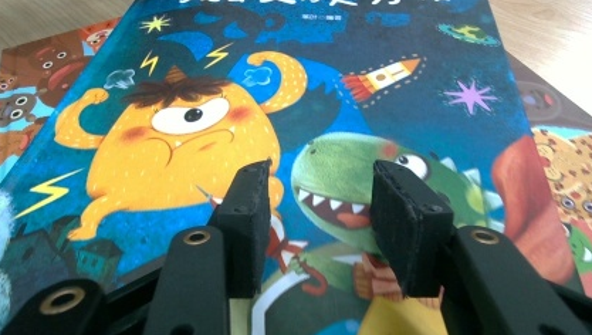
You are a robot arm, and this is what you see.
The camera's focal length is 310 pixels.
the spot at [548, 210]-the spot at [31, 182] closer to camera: the spot at [548, 210]
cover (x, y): [315, 83]
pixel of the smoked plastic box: smoked plastic box not visible
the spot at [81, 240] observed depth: 113mm
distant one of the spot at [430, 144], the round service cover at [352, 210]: not in view
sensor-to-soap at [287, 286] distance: no soap in view
